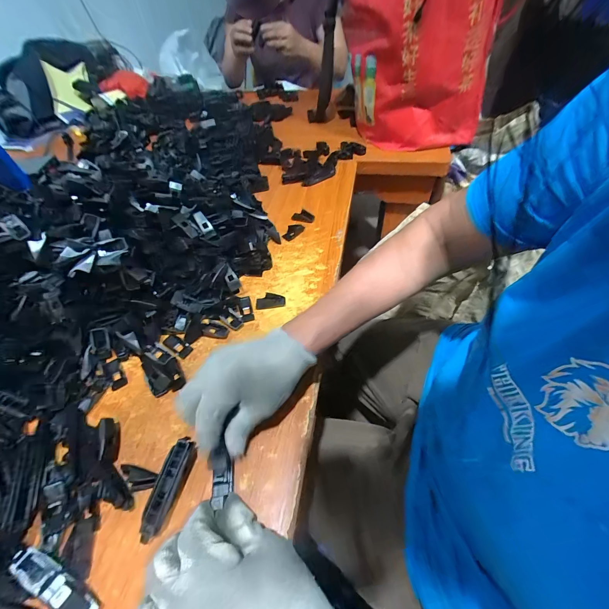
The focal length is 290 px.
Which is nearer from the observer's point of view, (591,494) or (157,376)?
(591,494)

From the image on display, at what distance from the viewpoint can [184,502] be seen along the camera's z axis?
26.9cm

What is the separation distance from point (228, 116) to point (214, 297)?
0.661 meters

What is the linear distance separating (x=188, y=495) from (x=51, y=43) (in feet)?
4.376

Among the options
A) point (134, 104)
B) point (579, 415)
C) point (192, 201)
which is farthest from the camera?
point (134, 104)

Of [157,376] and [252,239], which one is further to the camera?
[252,239]

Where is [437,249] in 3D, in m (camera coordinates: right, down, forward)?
(0.147, -0.060, 0.323)

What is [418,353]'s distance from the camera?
464 mm

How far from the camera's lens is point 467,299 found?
1.704ft

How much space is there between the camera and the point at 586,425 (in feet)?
0.629

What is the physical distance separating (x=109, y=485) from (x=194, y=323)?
18.7cm

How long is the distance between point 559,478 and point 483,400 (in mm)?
86

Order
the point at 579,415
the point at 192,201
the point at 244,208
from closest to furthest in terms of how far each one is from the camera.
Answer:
the point at 579,415, the point at 192,201, the point at 244,208

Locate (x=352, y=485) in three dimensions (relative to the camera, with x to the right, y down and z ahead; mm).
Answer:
(55, 210, 340)

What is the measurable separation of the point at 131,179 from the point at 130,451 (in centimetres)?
35.2

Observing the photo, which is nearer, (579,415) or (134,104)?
(579,415)

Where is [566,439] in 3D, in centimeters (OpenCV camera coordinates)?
(17.7, 9.2, 19.8)

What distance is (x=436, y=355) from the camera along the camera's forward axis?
438 mm

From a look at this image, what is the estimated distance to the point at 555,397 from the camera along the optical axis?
0.215 meters

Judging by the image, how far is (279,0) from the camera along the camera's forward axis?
1.116 meters

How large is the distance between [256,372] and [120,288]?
0.227 metres

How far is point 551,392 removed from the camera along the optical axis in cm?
21.8

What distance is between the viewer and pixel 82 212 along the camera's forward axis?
1.198 feet
